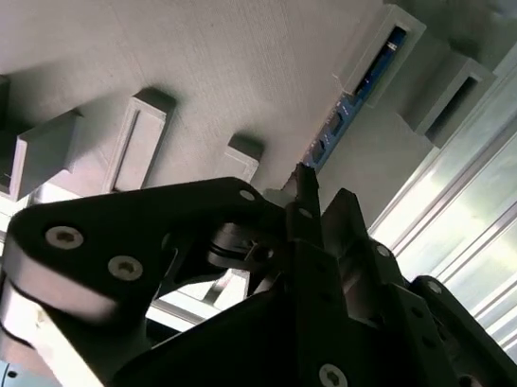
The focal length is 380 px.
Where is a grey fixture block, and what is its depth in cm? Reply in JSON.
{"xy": [151, 108], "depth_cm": 16.8}
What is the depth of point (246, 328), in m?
0.077
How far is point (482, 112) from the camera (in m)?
0.182
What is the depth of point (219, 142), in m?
0.188
